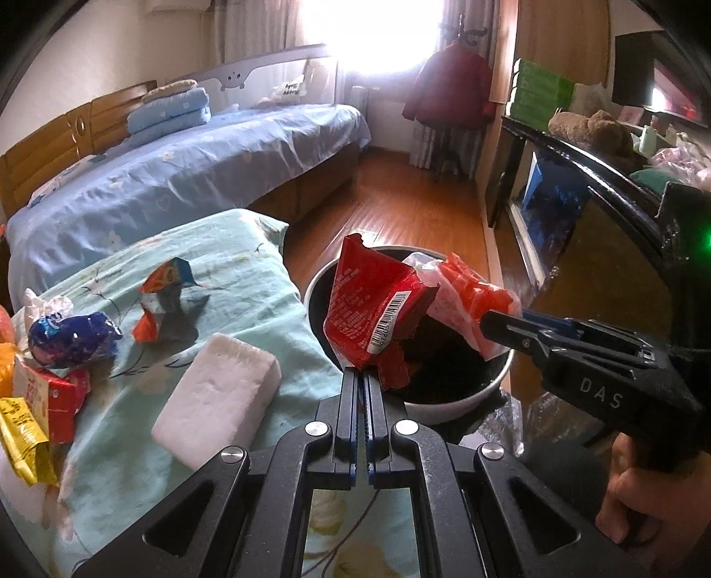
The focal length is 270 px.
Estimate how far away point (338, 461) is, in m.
0.069
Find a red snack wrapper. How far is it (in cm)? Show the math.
Location: (378, 303)
Edges: (330, 298), (416, 326)
Size in pixels = sqrt((416 - 330)^2 + (326 - 298)^2) = 90 px
True size: about 4.1 cm
Depth = focal length * true size / size in pixels = 270 * 4.1 / 90 = 12.3 cm
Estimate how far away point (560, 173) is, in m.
0.592
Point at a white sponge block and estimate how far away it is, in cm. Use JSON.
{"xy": [205, 418], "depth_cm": 10.6}
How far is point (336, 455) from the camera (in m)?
0.071
